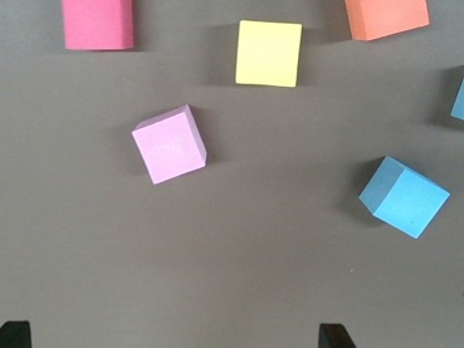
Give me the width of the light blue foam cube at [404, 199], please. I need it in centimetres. 7.7
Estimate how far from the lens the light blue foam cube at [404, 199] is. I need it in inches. 20.7
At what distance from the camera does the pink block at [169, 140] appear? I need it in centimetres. 51.8
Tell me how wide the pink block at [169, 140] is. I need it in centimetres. 6.4
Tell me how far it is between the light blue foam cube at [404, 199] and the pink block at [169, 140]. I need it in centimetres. 26.1
